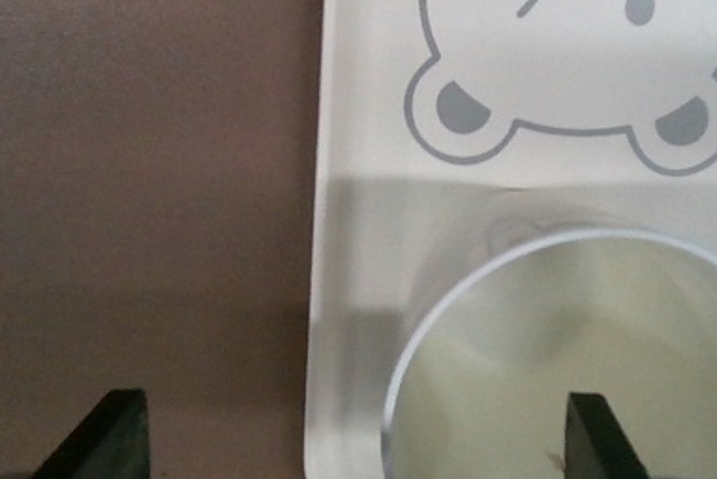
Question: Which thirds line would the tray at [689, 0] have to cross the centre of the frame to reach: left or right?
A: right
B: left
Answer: B

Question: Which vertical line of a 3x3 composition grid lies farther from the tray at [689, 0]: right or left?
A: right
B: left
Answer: B

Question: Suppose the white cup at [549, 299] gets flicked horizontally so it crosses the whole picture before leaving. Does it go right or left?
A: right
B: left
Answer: B

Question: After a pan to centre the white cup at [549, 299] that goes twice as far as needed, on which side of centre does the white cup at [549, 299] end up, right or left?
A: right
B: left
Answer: B

